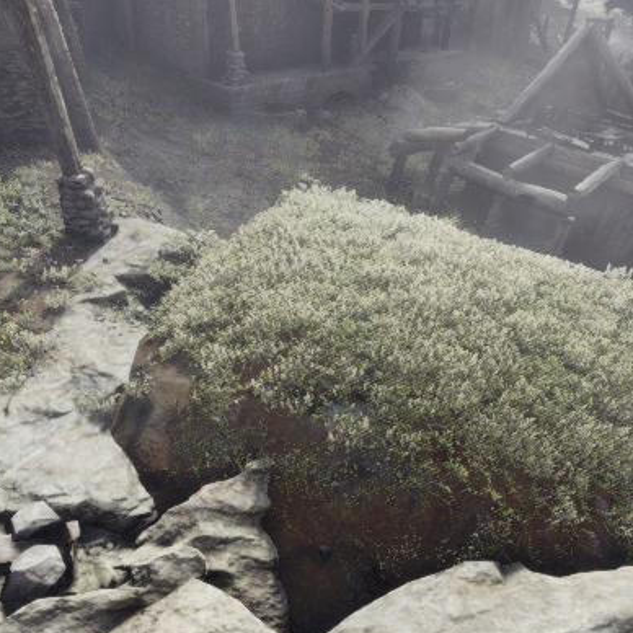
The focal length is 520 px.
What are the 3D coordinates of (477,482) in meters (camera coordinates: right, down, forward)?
(2.10, 2.16, 6.46)

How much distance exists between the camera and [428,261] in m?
9.26

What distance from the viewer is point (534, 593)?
5.46 m

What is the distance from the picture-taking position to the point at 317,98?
25148 millimetres

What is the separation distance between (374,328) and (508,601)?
13.8 feet

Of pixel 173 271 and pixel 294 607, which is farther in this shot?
pixel 173 271

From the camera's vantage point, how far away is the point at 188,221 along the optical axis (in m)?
16.4

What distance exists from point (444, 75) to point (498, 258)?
23920 mm

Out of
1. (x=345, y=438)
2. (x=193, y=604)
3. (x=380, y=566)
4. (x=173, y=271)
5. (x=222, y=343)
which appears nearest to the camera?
(x=193, y=604)

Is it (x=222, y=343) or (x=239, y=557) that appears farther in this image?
(x=222, y=343)

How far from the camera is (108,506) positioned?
657cm

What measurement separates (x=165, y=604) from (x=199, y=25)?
22.8 metres

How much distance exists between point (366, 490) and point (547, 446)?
8.32ft

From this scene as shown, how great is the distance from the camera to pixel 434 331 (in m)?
7.96

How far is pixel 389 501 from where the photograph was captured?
6477 mm

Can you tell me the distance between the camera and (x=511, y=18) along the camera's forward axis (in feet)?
118

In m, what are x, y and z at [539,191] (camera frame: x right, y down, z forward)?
(6.74, -3.70, 15.61)

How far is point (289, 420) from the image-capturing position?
7.15 meters

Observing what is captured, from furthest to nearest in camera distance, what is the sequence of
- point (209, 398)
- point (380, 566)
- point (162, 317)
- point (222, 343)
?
point (162, 317), point (222, 343), point (209, 398), point (380, 566)

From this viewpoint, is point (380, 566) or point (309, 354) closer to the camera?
point (380, 566)

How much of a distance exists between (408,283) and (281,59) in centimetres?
2105

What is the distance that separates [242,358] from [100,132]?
13.1 meters

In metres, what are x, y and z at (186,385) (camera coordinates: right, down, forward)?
(-1.86, 1.05, 7.74)
